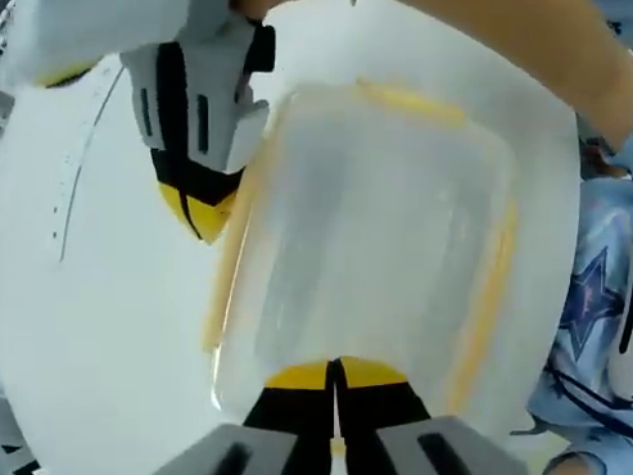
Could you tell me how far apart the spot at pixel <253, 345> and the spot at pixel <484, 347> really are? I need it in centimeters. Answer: approximately 19.7 centimeters
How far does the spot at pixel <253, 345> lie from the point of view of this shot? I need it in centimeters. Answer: approximately 20.6 centimeters
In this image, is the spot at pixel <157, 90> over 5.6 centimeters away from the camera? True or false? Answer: true
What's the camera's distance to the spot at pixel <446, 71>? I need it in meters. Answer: approximately 0.200 meters
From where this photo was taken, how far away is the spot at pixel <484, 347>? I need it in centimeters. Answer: approximately 18.8 centimeters
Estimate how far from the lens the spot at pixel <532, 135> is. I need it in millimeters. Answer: approximately 189 millimeters
